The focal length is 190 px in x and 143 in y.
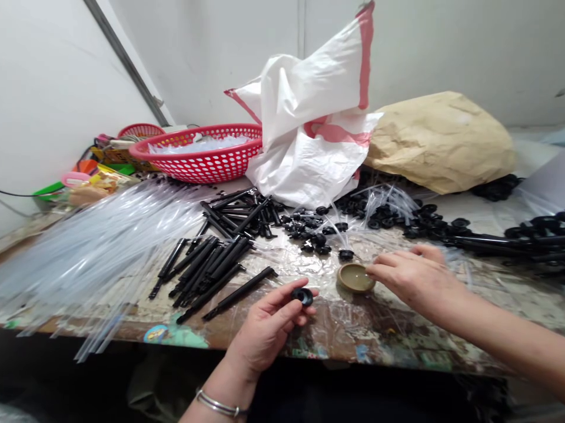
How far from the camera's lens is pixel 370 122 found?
1.534ft

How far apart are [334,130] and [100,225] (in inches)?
24.91

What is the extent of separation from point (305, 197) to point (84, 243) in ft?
1.590

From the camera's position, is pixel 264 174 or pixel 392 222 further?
pixel 264 174

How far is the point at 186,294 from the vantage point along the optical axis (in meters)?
0.310

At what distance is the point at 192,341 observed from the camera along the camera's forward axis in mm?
262

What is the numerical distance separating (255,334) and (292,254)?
7.20 inches

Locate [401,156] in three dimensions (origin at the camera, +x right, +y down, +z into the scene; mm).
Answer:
(301, -184, 473)

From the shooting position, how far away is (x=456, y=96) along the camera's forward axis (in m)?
0.547

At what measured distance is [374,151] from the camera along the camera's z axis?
0.536 m

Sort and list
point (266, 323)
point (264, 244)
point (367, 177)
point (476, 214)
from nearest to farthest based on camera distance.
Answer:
1. point (266, 323)
2. point (264, 244)
3. point (476, 214)
4. point (367, 177)

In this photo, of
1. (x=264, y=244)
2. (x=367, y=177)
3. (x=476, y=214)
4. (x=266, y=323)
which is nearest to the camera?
(x=266, y=323)

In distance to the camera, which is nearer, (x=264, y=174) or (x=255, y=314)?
(x=255, y=314)

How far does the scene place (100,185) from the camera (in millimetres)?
528

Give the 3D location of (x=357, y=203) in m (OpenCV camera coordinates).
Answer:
(0.193, -0.026, 0.483)

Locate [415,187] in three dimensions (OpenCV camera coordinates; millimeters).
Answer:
(350, -82, 490)

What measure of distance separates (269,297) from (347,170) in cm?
38.6

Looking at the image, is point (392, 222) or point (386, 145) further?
point (386, 145)

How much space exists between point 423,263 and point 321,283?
16.2cm

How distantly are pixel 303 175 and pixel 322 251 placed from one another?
23.2 cm

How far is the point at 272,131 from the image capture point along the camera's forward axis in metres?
0.489

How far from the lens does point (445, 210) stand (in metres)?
0.456

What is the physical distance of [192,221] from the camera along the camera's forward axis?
0.481 metres
